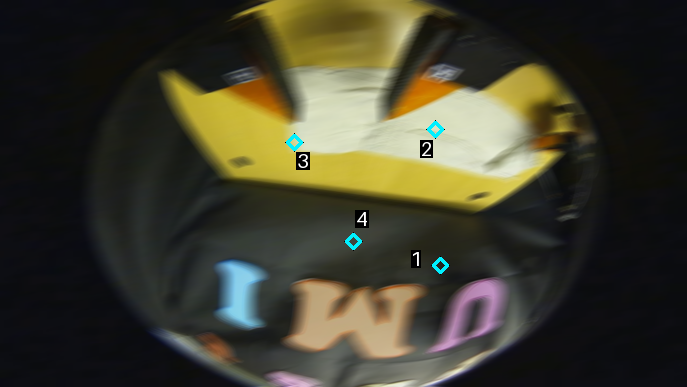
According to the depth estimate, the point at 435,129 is 295mm from the camera.
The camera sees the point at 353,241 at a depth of 511mm.
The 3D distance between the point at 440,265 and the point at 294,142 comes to 602mm.
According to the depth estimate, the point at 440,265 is 455mm from the camera.
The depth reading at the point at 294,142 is 361mm.
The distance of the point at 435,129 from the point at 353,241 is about 417mm.
